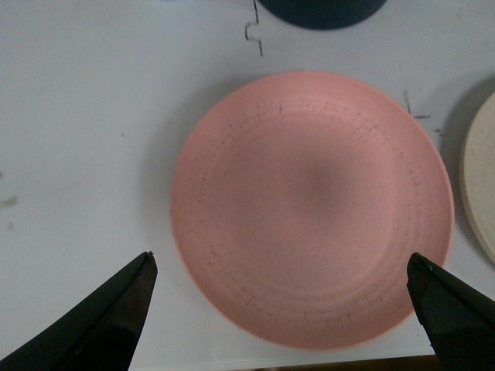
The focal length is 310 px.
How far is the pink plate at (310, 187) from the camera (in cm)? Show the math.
Real size ~ 22.6 cm
Edge pixels: (236, 323), (384, 95)
Size in pixels = sqrt((384 - 236)**2 + (323 - 95)**2) = 272 px
Depth = focal length * real size / size in pixels = 310 * 22.6 / 272 = 25.8 cm
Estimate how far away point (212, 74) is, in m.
0.304
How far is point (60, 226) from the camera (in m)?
0.268
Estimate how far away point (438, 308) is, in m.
0.085
